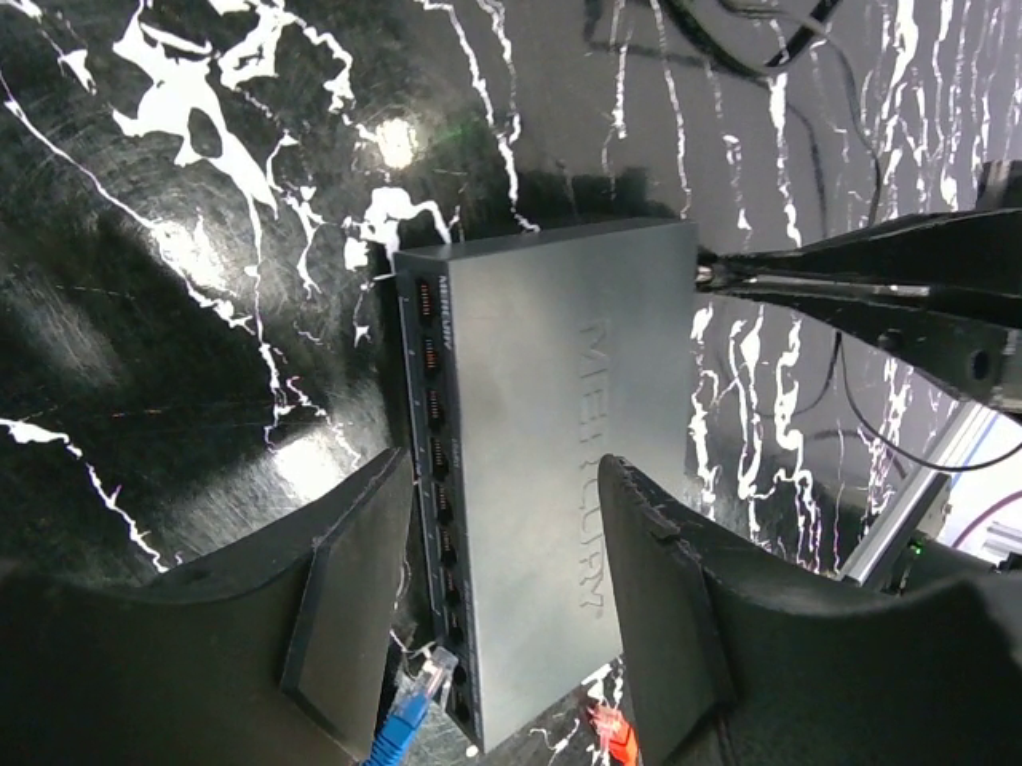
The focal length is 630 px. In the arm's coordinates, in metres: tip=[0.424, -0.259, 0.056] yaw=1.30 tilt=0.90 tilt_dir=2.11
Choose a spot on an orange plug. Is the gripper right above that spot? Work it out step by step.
Orange plug: pixel (615, 733)
Where the gripper would land: (461, 449)
Offset right in the picture ~ 0.113 m
Offset up in the picture ~ -0.181 m
Picture right, in the arm's axes = (cos(yaw), sin(yaw)) = (cos(1.30), sin(1.30)) = (0.267, 0.964)
Picture up, in the arm's axes = (-sin(yaw), cos(yaw)) = (-0.964, 0.267)
Move = offset right * picture right + offset up * picture up = 0.113 * (0.267, 0.964) + (-0.181) * (-0.964, 0.267) = (0.205, 0.061) m
New position = tip + move = (0.424, -0.259) + (0.205, 0.061) = (0.629, -0.198) m
Distance to move = sqrt(0.205**2 + 0.061**2) = 0.214 m
Lined up (within 0.02 m)? 0.214 >= 0.02, so no
